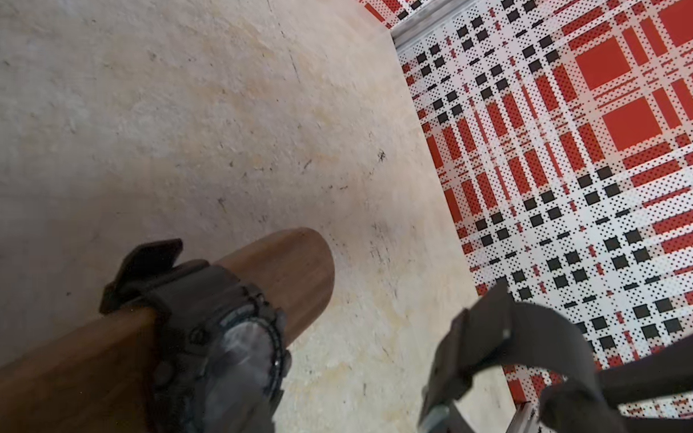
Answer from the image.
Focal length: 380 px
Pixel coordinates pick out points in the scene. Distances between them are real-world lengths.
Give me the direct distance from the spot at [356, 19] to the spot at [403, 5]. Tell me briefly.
Around 177 mm.
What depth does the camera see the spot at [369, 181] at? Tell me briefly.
I'd estimate 486 mm.
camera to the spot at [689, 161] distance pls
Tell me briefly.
That's 532 mm.
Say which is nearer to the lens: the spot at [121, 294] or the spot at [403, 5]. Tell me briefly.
The spot at [121, 294] is the nearer one.
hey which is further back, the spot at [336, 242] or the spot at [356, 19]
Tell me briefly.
The spot at [356, 19] is more distant.
